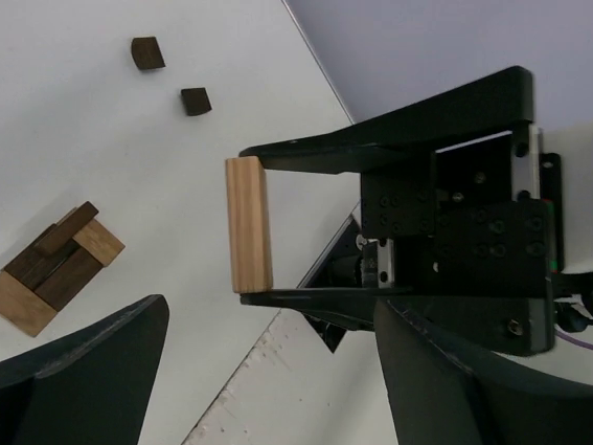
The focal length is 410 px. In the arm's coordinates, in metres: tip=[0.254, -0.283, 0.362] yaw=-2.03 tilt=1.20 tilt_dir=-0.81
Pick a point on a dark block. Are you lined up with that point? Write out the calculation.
Dark block: pixel (196, 98)
Spot straight below the gripper: (50, 321)
Gap right in the picture ≈ 0.130 m
Gap up in the picture ≈ 0.279 m
Picture right, in the arm's axes = (cos(yaw), sin(yaw)) = (cos(-2.03), sin(-2.03)) = (-0.443, -0.896)
Picture up, in the arm's axes = (-sin(yaw), cos(yaw)) = (0.896, -0.443)
Move = gap right × picture right + gap up × picture up = 0.130 × (-0.443, -0.896) + 0.279 × (0.896, -0.443) = (0.192, -0.240) m
Goal = tip + move = (0.254, -0.283) + (0.192, -0.240) = (0.446, -0.523) m
Distance to move = √(0.192² + (-0.240)²) = 0.307 m
Lined up (within 0.02 m)? 0.307 ≥ 0.02, so no
